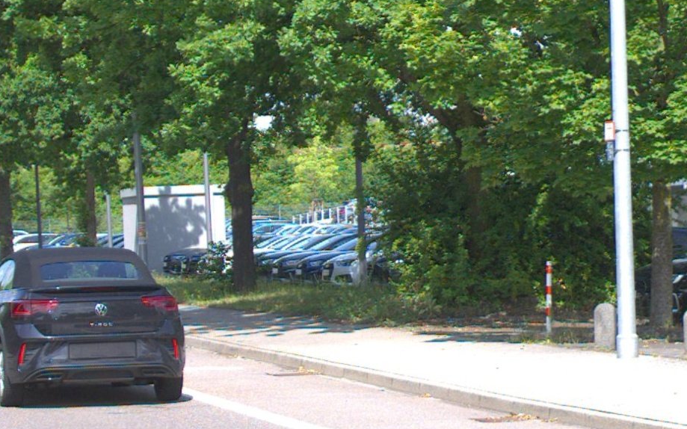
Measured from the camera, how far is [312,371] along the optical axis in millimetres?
29782

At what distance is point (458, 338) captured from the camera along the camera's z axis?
106 ft

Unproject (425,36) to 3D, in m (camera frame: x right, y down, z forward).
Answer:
(1.11, -2.38, 34.57)

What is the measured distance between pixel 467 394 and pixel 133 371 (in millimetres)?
3192

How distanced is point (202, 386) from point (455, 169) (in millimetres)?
14839

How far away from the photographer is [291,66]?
130ft

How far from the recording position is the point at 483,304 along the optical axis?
122 feet

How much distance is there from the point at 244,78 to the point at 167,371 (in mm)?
13910

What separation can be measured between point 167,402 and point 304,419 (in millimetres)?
2809

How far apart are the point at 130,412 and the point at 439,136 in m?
15.9

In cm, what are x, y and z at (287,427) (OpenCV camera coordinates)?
(-47, 178, 2161)

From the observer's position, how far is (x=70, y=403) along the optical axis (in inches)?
980

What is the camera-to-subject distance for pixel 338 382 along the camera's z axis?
27.6 m

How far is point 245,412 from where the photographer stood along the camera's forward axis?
23.3 meters

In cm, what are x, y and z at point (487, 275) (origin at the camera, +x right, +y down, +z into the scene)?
(212, 88, 3752)

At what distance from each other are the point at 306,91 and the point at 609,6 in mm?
12802

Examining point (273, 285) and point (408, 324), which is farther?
point (273, 285)

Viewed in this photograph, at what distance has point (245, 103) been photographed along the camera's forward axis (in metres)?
38.3

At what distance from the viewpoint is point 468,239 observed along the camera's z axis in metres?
38.1
